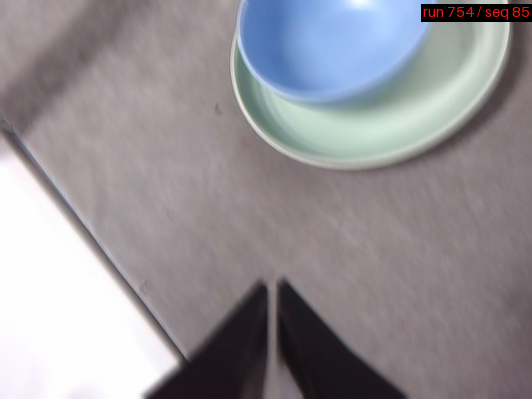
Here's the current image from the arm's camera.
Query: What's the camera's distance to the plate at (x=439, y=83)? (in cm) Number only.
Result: 31.3
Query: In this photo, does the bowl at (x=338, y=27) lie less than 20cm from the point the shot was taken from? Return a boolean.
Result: False
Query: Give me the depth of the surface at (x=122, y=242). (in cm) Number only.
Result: 37.3
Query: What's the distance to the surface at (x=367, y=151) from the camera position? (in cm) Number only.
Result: 31.1
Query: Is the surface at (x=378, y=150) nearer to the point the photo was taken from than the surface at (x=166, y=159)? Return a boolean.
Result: True
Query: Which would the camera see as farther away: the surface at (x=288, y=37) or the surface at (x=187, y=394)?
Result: surface at (x=288, y=37)
